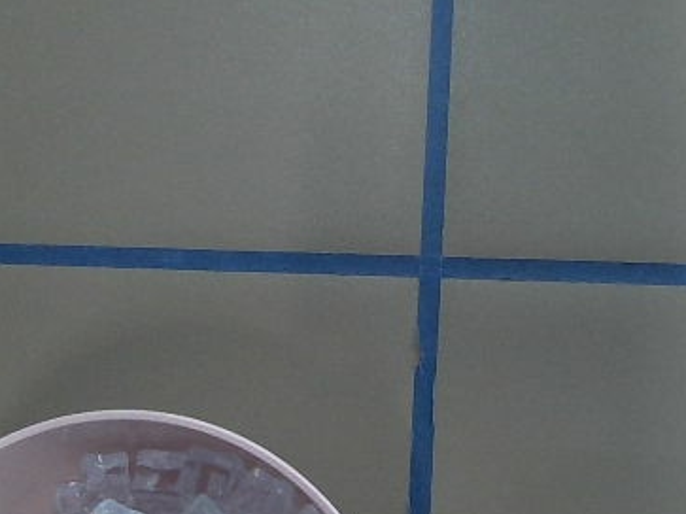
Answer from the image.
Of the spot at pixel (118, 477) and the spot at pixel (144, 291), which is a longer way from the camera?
the spot at pixel (144, 291)
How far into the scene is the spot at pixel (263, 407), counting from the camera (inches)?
~15.8 in
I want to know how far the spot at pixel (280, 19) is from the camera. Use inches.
~17.1 in
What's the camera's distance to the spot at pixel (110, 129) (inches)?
~17.1 in
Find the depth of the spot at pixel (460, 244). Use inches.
~15.9 in
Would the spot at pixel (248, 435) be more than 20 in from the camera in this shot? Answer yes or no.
no
